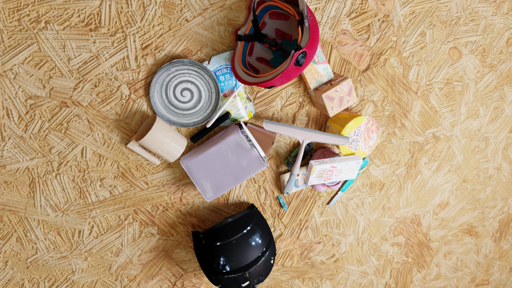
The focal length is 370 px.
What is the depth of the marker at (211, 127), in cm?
98.0
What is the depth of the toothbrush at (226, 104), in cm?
95.3
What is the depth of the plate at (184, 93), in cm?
93.1
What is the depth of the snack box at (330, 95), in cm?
104.3
